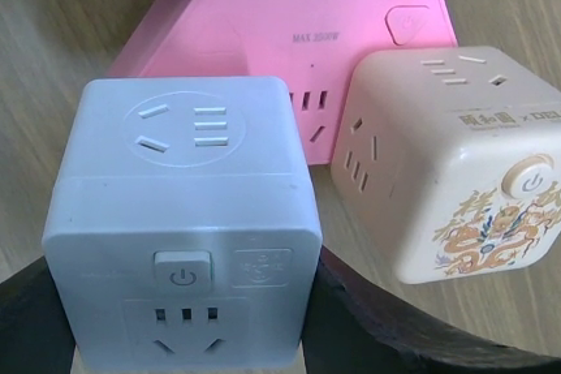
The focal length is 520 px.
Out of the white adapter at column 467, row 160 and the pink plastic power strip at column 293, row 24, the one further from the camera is the pink plastic power strip.
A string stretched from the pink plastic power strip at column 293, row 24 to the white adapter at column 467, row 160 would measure 6.8 cm.
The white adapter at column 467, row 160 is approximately 7.6 cm in width.
